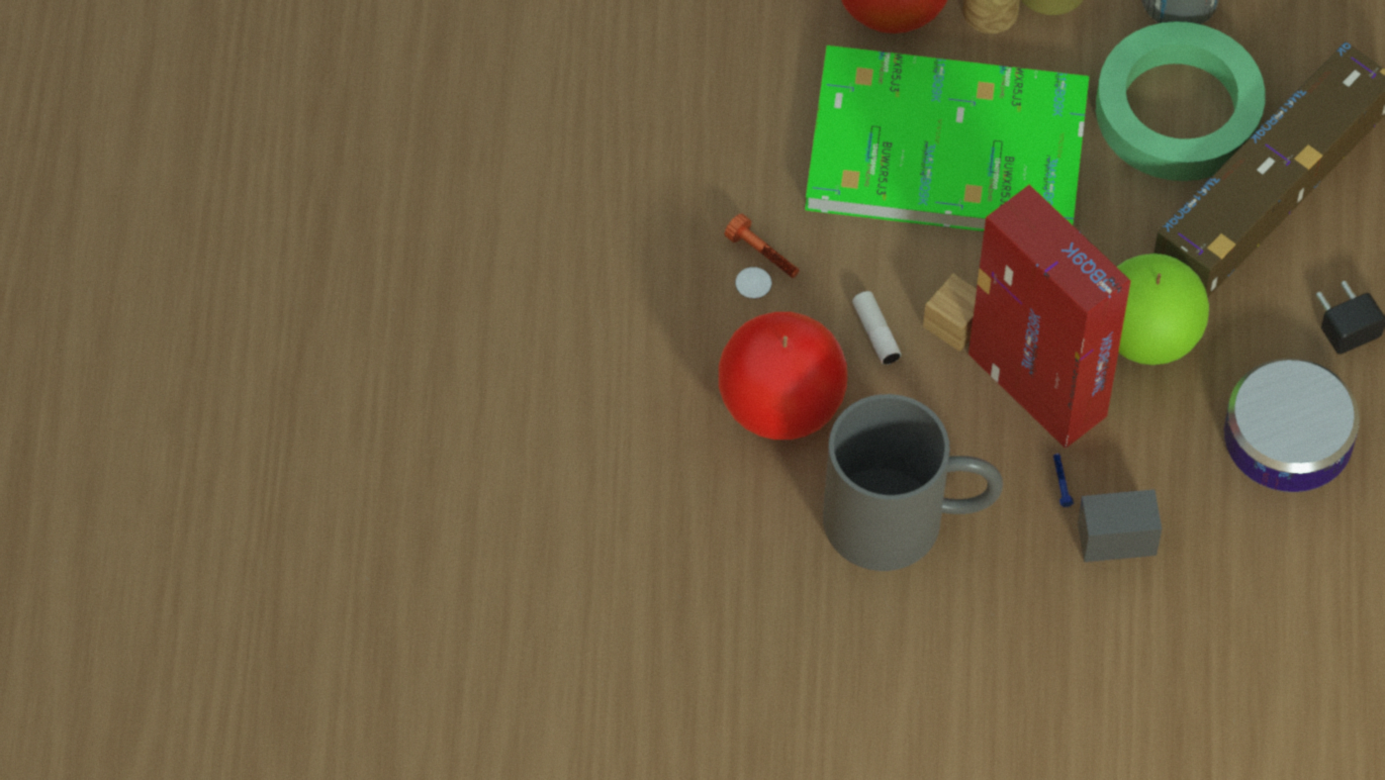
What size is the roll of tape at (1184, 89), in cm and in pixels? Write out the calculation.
Actual span ≈ 11.6 cm
Edges: (1118, 156), (1234, 40)
Span in pixels = √((1234 - 1118)² + (156 - 40)²) = 164 px
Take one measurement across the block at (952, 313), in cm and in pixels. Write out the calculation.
Actual span ≈ 4.0 cm
Edges: (937, 336), (971, 286)
Span in pixels = √((971 - 937)² + (336 - 286)²) = 60 px
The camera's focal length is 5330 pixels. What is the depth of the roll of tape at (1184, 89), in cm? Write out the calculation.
Depth = focal length × actual span / span in pixels = 5330 × 11.6 / 164 = 377.0 cm
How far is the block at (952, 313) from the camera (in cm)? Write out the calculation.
Depth = focal length × actual span / span in pixels = 5330 × 4.0 / 60 = 355.3 cm
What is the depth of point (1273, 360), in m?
3.470
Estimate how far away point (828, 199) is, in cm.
354.2
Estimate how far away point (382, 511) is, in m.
3.439
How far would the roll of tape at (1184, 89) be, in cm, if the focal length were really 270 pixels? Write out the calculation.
Depth = focal length × actual span / span in pixels = 270 × 11.6 / 164 = 19.1 cm
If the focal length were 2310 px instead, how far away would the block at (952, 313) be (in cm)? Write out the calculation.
Depth = focal length × actual span / span in pixels = 2310 × 4.0 / 60 = 154.0 cm
